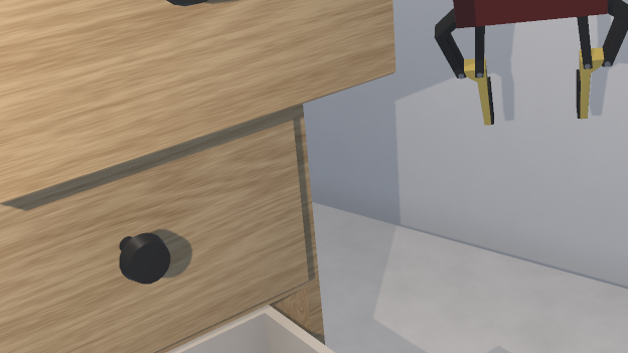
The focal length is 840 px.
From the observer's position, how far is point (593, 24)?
78.4 centimetres

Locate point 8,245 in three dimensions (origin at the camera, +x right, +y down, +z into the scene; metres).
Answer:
(-0.154, 0.035, 0.424)

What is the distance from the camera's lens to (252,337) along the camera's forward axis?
0.60 meters

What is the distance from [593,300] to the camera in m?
0.82

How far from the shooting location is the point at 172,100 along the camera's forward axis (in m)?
0.35

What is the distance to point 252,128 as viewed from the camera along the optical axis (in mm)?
495

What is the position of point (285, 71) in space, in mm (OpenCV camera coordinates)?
(-13, -47, 378)

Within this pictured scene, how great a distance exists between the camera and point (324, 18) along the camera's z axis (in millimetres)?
383

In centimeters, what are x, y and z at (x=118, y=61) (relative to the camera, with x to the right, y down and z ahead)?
(-7.6, -4.5, 32.8)

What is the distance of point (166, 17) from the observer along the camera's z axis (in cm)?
33.5

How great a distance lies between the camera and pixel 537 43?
2.707 ft

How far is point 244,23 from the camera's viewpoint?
1.174 ft
